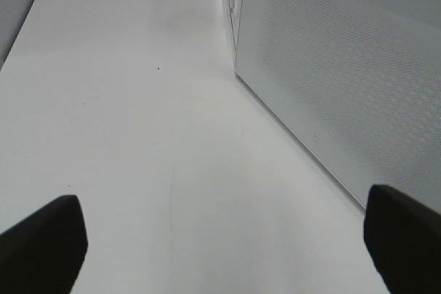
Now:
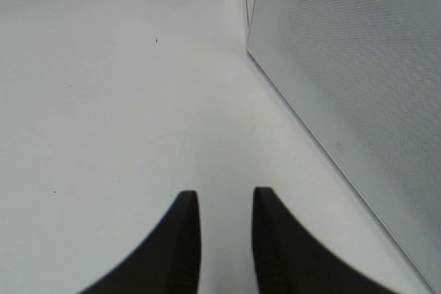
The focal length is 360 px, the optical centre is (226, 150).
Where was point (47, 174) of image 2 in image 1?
[61, 169]
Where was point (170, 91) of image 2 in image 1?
[169, 106]
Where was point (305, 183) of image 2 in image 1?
[288, 174]
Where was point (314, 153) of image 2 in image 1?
[295, 150]
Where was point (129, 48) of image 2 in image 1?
[134, 75]
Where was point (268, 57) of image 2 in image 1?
[252, 75]
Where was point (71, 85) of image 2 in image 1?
[84, 102]
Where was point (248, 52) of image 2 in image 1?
[236, 74]
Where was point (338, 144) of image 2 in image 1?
[314, 137]
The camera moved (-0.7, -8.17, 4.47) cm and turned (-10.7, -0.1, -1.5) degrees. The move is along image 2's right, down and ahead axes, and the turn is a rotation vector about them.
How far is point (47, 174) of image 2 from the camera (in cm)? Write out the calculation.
Match in image 1: (61, 169)
Lens distortion: small
With the camera's turn undone = (61, 169) rotated by (10.7, 0.1, 1.5) degrees = (61, 97)
Parallax in y = 97 - 174 = -77 px
Pixels from centre = 97 - 150 = -53 px
Depth = (focal length · move down - pixels from centre · move ahead) / parallax = (360 · (-8.17) - (-53) · 4.47) / (-77) = (-2941.2 - (-236.91)) / (-77) = -2704.29 / (-77) = 35.1 cm
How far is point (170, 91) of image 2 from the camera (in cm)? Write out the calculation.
Match in image 1: (169, 106)
Lens distortion: small
With the camera's turn undone = (169, 106) rotated by (10.7, 0.1, 1.5) degrees = (169, 34)
Parallax in y = 34 - 91 = -57 px
Pixels from centre = 34 - 150 = -116 px
Depth = (focal length · move down - pixels from centre · move ahead) / parallax = (360 · (-8.17) - (-116) · 4.47) / (-57) = (-2941.2 - (-518.52)) / (-57) = -2422.68 / (-57) = 42.5 cm
